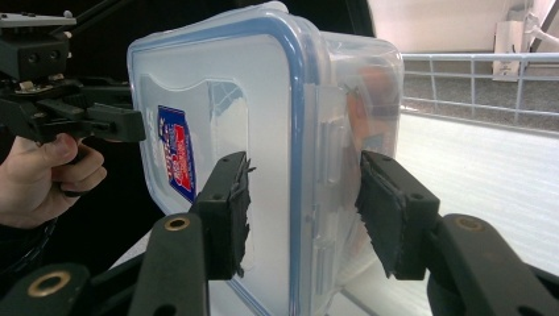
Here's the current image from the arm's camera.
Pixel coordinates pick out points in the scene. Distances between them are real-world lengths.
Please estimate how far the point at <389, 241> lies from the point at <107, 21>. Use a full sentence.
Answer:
The point at <389, 241> and the point at <107, 21> are 123.3cm apart.
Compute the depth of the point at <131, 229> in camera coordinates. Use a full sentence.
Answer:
From the lens, the point at <131, 229> is about 126.9cm away.
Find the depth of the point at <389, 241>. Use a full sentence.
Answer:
The camera is separated from the point at <389, 241> by 7.9cm.
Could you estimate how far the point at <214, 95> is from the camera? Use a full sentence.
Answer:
Along the camera's viewing axis, the point at <214, 95> is 15.4cm out.
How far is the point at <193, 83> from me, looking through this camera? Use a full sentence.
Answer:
The camera's distance to the point at <193, 83> comes out to 17.3cm.
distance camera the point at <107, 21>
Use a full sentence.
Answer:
The point at <107, 21> appears at a camera distance of 100.6cm.
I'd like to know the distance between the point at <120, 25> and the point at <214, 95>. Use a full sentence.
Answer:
The distance of the point at <120, 25> from the point at <214, 95> is about 112.7cm.
